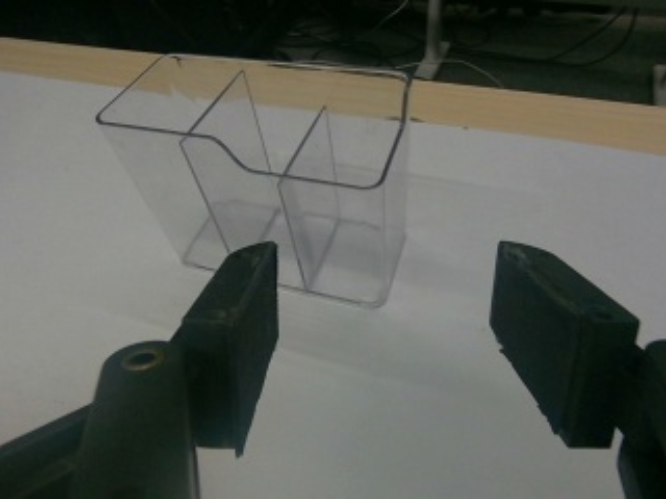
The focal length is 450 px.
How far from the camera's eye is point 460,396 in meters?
0.20

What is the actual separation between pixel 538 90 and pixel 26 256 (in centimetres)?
148.8

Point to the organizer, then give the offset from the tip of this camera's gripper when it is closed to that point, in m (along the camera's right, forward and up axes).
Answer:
[269, 175], offset (-0.037, 0.067, 0.035)

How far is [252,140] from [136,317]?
116 mm

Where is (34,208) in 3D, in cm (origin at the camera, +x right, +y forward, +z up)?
(-20.7, 31.8, 2.8)

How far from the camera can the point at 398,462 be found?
189 mm

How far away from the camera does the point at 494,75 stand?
4.847 feet

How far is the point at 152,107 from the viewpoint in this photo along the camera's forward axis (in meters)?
0.22

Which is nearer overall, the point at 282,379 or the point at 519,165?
the point at 282,379

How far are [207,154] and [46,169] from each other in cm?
23.3

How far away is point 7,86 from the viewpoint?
1.440ft

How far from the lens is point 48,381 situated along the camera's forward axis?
230 millimetres

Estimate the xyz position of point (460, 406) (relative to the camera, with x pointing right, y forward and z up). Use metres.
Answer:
(0.057, 0.201, -0.070)

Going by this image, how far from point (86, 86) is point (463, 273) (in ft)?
1.27

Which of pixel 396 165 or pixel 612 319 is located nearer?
pixel 612 319

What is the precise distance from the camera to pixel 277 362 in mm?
224

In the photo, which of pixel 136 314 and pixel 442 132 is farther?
pixel 442 132

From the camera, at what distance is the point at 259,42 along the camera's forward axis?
162.4 centimetres
